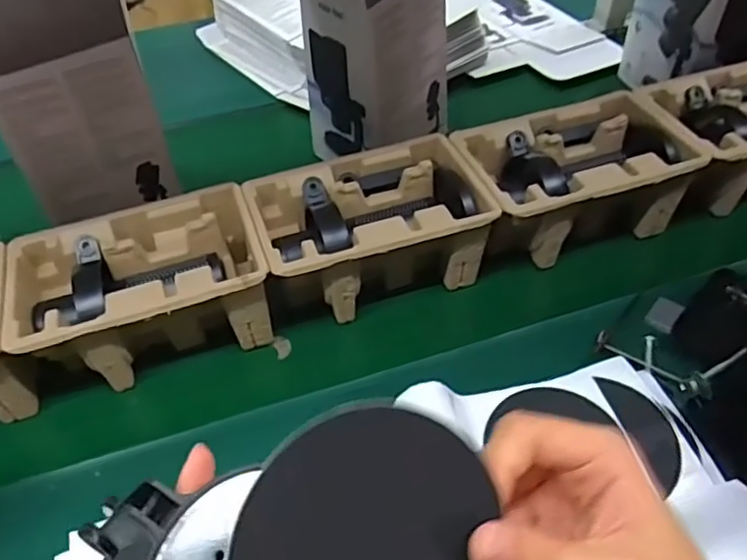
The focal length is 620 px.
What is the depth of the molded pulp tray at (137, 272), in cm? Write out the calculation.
Edges: (0, 339), (268, 270)
Actual size ≈ 26.9 cm
Apparent size = √((268 - 0)² + (339 - 270)²) = 277 px
Depth = focal length · actual size / apparent size = 620 · 26.9 / 277 = 60.2 cm
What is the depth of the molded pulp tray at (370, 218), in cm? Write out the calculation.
Edges: (266, 260), (493, 196)
Actual size ≈ 24.4 cm
Apparent size = √((493 - 266)² + (260 - 196)²) = 236 px
Depth = focal length · actual size / apparent size = 620 · 24.4 / 236 = 64.1 cm
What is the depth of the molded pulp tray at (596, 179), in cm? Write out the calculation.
Edges: (499, 205), (708, 154)
Actual size ≈ 23.7 cm
Apparent size = √((708 - 499)² + (205 - 154)²) = 215 px
Depth = focal length · actual size / apparent size = 620 · 23.7 / 215 = 68.3 cm
